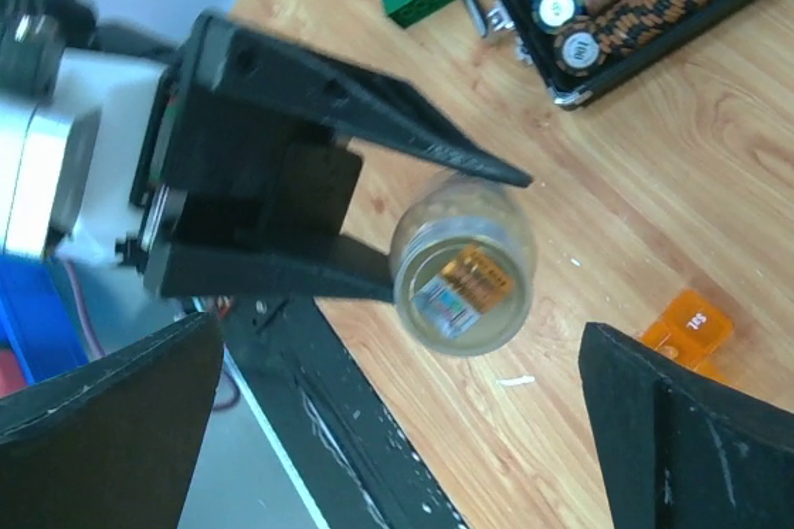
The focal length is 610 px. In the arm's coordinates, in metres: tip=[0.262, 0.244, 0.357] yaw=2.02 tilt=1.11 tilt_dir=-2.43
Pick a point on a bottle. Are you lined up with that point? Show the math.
Bottle: pixel (464, 247)
Spot straight below the gripper: (456, 335)
Offset right in the picture ≈ 0.007 m
Offset up in the picture ≈ 0.023 m
Picture right, in the arm's axes = (cos(yaw), sin(yaw)) = (cos(2.02), sin(2.02)) = (-0.434, 0.901)
Picture up, in the arm's axes = (-sin(yaw), cos(yaw)) = (-0.901, -0.434)
Move = offset right * picture right + offset up * picture up = 0.007 * (-0.434, 0.901) + 0.023 * (-0.901, -0.434) = (-0.024, -0.004) m
Target = tip + move = (0.262, 0.244) + (-0.024, -0.004) = (0.238, 0.240) m
Distance to move = sqrt((-0.024)^2 + (-0.004)^2) = 0.024 m
Lined up (within 0.02 m)? 0.024 >= 0.02, so no
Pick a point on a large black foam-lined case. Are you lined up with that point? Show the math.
Large black foam-lined case: pixel (572, 90)
Spot straight below the gripper: (456, 335)
Offset right in the picture ≈ -0.031 m, after correcting for the viewing angle (in raw pixels, the point is right of the landing spot)
Offset up in the picture ≈ 0.195 m
Picture right, in the arm's axes = (cos(yaw), sin(yaw)) = (cos(2.02), sin(2.02)) = (-0.434, 0.901)
Picture up, in the arm's axes = (-sin(yaw), cos(yaw)) = (-0.901, -0.434)
Move = offset right * picture right + offset up * picture up = -0.031 * (-0.434, 0.901) + 0.195 * (-0.901, -0.434) = (-0.162, -0.113) m
Target = tip + move = (0.262, 0.244) + (-0.162, -0.113) = (0.100, 0.131) m
Distance to move = sqrt((-0.162)^2 + (-0.113)^2) = 0.198 m
Lined up (within 0.02 m)? 0.198 >= 0.02, so no
